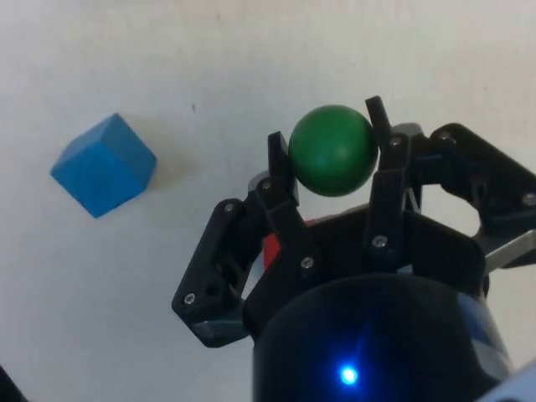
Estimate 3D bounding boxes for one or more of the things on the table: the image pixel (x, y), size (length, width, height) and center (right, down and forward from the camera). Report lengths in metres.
- blue cube: [108, 165], [0.051, 0.051, 0.051], [-0.123, -0.030, 0.392] m

